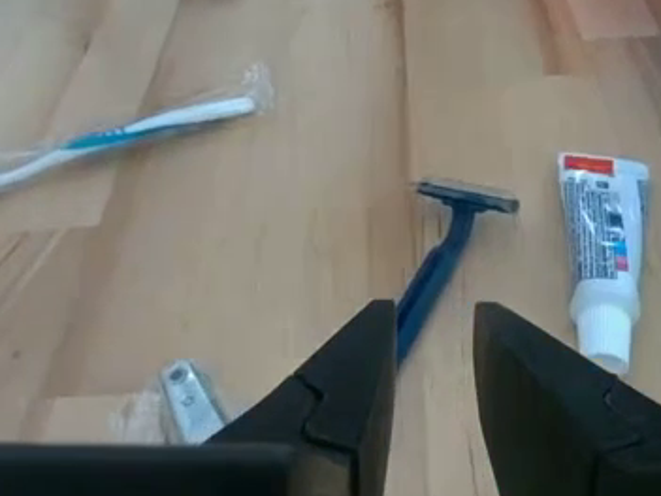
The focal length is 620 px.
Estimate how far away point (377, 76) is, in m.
0.32
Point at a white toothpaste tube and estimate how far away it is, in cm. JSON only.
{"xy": [601, 253], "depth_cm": 21.5}
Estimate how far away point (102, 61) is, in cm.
34.5
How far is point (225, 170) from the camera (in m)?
0.28
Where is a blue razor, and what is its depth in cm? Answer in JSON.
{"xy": [437, 261], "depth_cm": 23.8}
